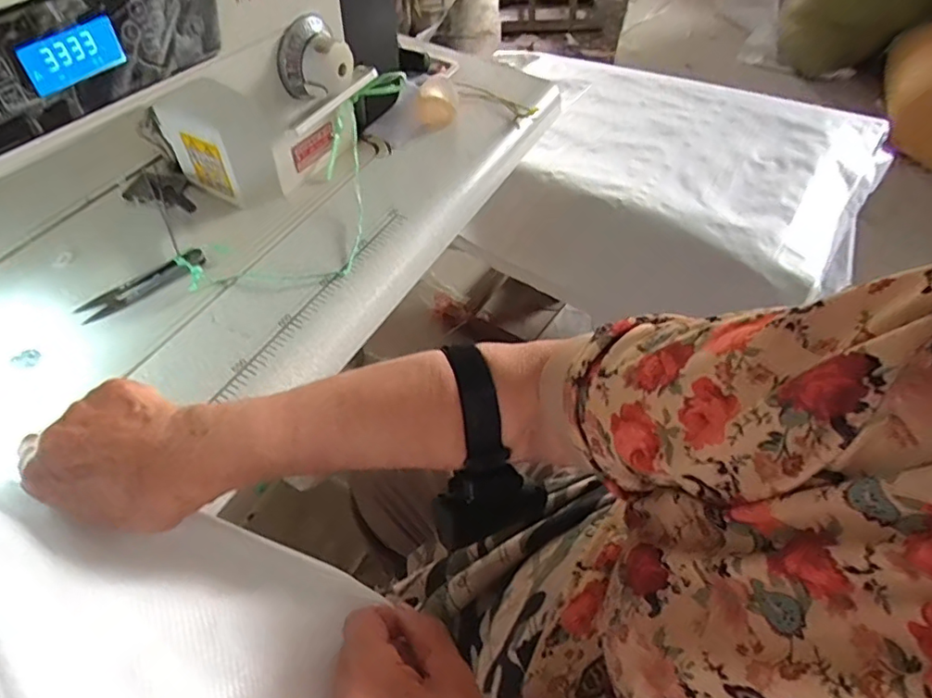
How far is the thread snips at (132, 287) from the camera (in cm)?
44.5
